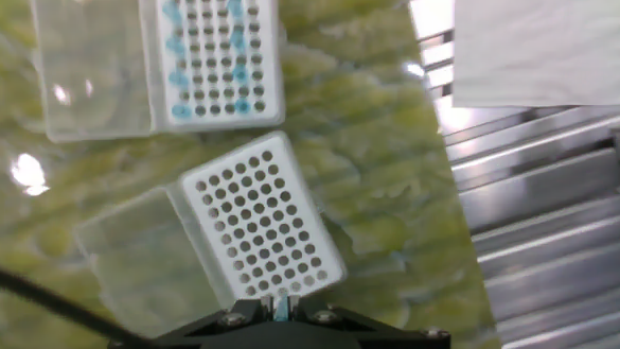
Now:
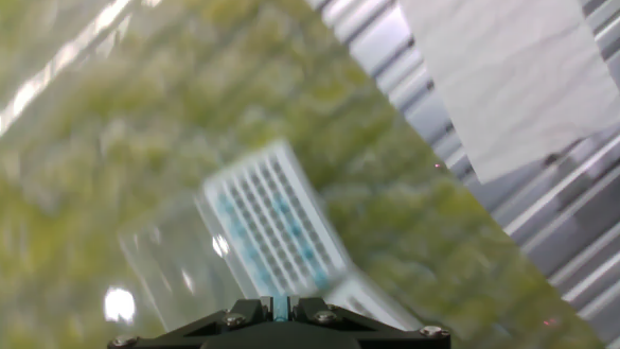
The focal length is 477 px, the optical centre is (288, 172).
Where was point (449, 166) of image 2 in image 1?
[430, 77]
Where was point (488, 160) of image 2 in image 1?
[471, 89]
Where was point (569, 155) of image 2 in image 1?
[552, 116]
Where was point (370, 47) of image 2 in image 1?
out of view
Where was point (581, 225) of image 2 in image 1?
[529, 192]
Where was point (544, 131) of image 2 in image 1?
[539, 80]
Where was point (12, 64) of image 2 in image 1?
out of view
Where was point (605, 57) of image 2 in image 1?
out of view
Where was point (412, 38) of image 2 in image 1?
out of view
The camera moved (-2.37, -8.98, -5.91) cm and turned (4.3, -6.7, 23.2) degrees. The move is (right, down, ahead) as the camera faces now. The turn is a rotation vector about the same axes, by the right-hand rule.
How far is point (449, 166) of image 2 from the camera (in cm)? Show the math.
In image 1: (430, 77)
Lens distortion: small
Without the rotation = (430, 77) rotated by (-4.3, 6.7, -23.2) degrees = (445, 50)
Parallax in y = 50 − 166 = -116 px
Pixels from centre = 50 − 172 = -122 px
Depth = (focal length × move down − pixels from centre × move ahead) ÷ parallax = (477 × (-8.98) − (-122) × (-5.91)) ÷ (-116) = (-4283.46 − 721.02) ÷ (-116) = -5004.48 ÷ (-116) = 43.1 cm
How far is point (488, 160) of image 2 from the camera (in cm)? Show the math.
In image 1: (471, 89)
Lens distortion: small
Without the rotation = (471, 89) rotated by (-4.3, 6.7, -23.2) degrees = (490, 43)
Parallax in y = 43 − 160 = -117 px
Pixels from centre = 43 − 172 = -129 px
Depth = (focal length × move down − pixels from centre × move ahead) ÷ parallax = (477 × (-8.98) − (-129) × (-5.91)) ÷ (-117) = (-4283.46 − 762.39) ÷ (-117) = -5045.85 ÷ (-117) = 43.1 cm
